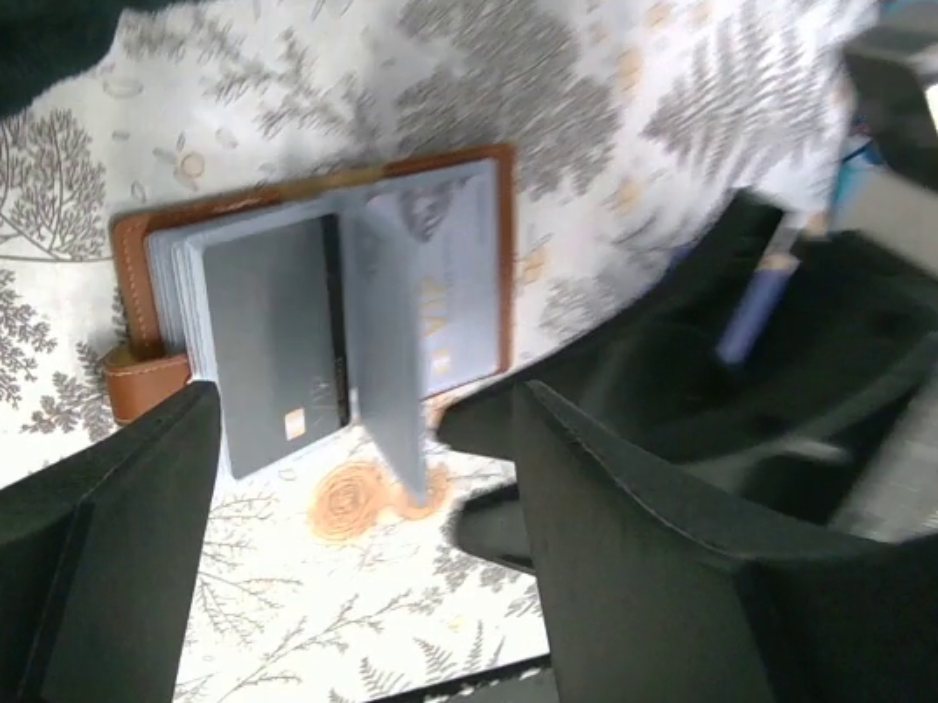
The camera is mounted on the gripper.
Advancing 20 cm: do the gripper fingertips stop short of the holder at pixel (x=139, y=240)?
nope
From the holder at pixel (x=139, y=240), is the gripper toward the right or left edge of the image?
right
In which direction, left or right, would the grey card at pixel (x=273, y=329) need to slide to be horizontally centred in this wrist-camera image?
right
